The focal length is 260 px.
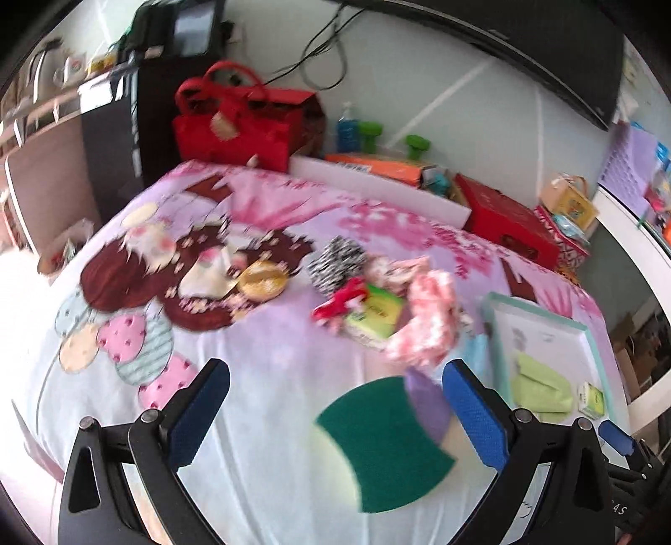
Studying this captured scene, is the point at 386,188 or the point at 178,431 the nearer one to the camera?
the point at 178,431

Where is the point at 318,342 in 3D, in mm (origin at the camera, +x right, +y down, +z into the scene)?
(-15, 52, 245)

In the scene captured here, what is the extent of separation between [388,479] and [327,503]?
0.06 meters

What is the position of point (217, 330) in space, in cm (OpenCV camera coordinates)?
(-11.3, 4.1, 23.0)

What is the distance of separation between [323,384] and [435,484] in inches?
5.07

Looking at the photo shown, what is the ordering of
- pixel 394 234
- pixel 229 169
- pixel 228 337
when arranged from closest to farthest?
pixel 228 337
pixel 394 234
pixel 229 169

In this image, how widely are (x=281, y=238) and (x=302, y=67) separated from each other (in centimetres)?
62.9

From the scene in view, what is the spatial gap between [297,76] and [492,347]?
0.84 m

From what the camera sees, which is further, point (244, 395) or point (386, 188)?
point (386, 188)

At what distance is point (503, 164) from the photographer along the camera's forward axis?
2.106 ft

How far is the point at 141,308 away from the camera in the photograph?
22.2cm

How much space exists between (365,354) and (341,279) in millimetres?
77

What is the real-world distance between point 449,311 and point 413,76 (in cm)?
71.1

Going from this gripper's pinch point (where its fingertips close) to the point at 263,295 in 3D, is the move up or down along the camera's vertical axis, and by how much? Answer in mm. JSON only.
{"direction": "up", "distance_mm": 27}

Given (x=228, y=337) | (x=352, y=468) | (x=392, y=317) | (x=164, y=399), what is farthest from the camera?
(x=392, y=317)

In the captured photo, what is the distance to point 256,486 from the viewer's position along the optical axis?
14.5cm

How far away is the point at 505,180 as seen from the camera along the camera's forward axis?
2.220ft

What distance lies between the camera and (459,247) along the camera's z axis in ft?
1.43

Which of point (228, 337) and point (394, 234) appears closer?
point (228, 337)

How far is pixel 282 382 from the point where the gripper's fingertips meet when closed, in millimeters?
103

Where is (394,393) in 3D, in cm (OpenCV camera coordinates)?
(4.4, 7.7, 17.4)

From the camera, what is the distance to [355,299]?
0.24 metres

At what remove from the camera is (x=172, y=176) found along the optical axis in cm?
38.5

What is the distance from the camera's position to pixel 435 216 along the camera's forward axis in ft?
1.67

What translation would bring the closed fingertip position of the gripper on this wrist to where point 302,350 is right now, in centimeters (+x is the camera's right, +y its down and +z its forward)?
(-2.9, 2.4, 10.5)

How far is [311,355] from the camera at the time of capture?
0.766ft

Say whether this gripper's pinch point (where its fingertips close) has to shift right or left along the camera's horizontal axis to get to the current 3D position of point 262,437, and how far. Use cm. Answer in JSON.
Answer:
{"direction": "left", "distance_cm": 5.7}
